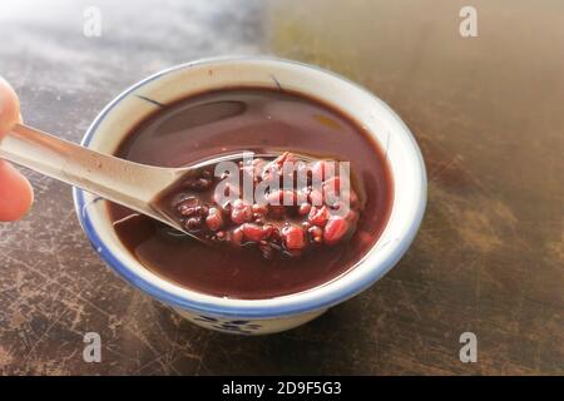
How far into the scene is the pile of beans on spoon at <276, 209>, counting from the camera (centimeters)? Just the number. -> 34.8
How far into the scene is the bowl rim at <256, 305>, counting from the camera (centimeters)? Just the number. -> 31.0
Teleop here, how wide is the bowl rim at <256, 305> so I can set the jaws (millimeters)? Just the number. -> 103
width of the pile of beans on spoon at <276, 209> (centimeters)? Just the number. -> 3.3
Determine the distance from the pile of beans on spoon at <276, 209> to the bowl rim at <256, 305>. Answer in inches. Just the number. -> 1.9
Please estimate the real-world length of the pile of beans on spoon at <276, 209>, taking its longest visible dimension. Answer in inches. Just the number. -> 2.6
